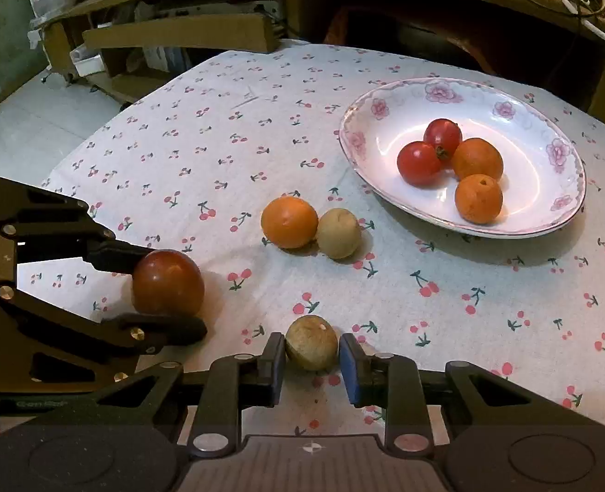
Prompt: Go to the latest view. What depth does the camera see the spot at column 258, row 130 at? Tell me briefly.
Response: The camera is 29.3 centimeters from the spot at column 258, row 130.

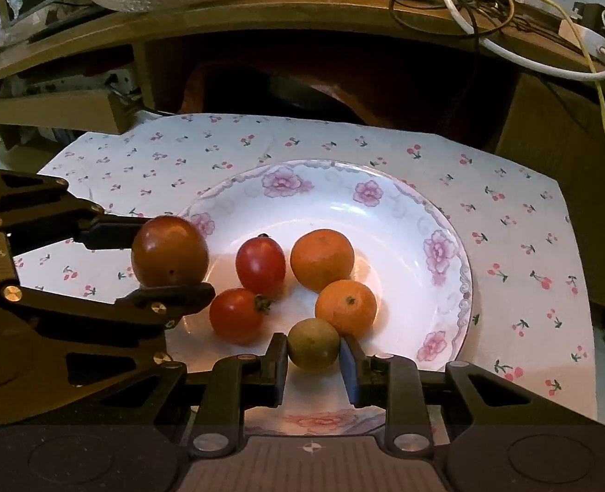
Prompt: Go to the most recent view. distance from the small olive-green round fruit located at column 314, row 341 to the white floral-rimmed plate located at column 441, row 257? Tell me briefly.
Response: Estimated: 9.4 centimeters.

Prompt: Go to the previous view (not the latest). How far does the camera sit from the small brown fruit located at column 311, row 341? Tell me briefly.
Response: The small brown fruit located at column 311, row 341 sits about 13.6 centimeters away.

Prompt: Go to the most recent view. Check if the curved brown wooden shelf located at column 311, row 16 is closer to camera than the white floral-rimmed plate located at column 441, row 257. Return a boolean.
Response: false

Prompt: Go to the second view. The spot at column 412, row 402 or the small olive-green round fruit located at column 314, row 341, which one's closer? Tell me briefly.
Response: The closer one is the spot at column 412, row 402.

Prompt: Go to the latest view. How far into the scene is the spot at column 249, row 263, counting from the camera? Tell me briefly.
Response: Maybe 18.4 centimeters.

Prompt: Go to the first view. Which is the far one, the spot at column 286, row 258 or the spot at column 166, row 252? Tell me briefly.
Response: The spot at column 286, row 258 is further.

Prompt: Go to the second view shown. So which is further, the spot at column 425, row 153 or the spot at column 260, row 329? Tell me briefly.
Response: the spot at column 425, row 153

